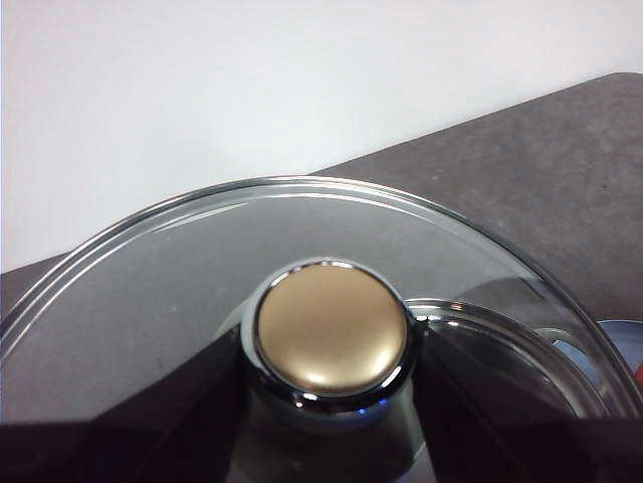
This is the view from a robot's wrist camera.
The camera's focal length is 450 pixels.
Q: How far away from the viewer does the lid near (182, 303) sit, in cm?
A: 18 centimetres.
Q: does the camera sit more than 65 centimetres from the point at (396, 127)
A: Yes.
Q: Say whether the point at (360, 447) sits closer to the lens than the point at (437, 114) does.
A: Yes.
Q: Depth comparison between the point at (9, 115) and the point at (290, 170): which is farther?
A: The point at (290, 170).
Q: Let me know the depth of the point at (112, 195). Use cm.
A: 70 centimetres.
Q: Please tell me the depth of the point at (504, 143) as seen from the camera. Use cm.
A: 85 centimetres.
